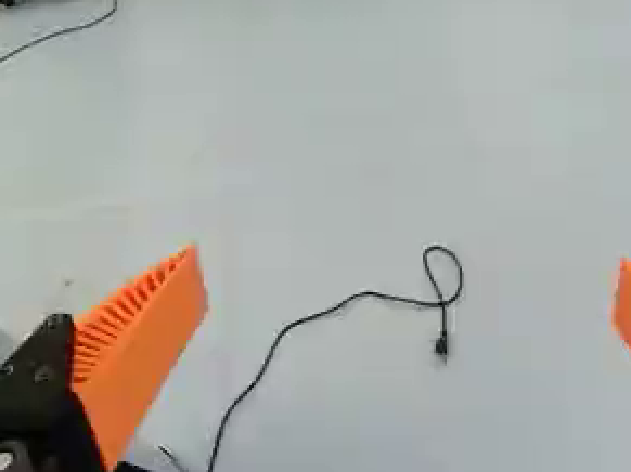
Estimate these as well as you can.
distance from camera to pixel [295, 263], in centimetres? Somewhere near 139.1 centimetres.
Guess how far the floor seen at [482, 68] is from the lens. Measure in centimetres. 171.1 centimetres from the camera.
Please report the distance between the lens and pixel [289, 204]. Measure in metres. About 1.516 metres.
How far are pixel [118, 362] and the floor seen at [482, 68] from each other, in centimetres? Just about 179.8 centimetres.
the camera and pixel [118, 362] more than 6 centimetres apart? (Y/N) Y
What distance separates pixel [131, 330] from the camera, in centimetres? The depth is 15.1 centimetres.
